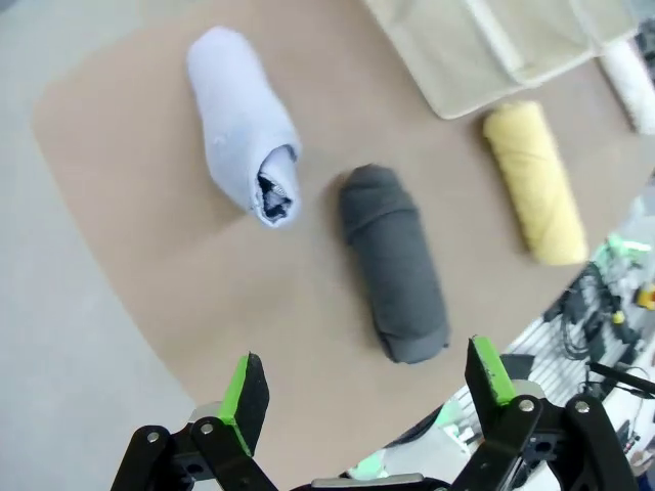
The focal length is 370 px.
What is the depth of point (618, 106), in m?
0.553
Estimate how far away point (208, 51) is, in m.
0.306
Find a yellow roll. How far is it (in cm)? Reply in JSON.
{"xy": [517, 130], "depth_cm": 38.7}
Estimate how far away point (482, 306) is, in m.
0.466
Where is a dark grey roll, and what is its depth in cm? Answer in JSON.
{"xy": [383, 230], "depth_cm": 34.0}
